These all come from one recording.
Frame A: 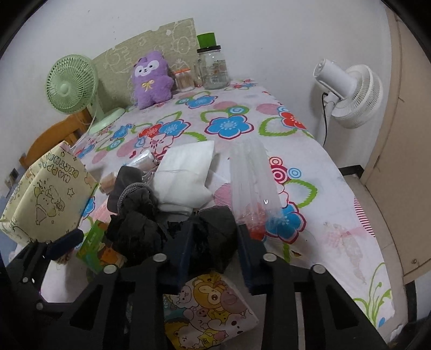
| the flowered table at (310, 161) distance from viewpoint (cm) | 18.2 |
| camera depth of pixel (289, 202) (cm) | 15.1 |
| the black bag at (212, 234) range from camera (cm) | 10.7 |
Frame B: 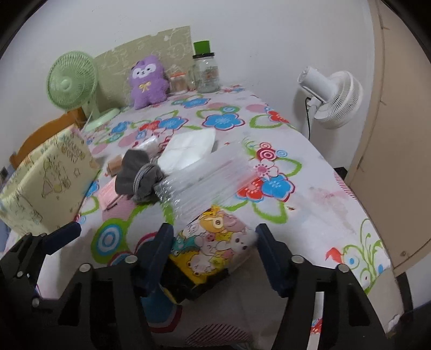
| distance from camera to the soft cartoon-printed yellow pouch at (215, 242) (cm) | 10.8 |
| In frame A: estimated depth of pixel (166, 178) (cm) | 17.2 |
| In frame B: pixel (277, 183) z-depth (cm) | 17.7 |
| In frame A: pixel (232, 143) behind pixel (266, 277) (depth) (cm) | 16.9 |
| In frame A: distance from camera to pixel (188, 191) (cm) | 15.2 |
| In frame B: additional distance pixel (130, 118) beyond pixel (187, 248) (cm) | 33.8 |
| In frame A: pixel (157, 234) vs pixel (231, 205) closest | pixel (157, 234) |
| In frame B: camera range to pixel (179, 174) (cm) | 15.9 |
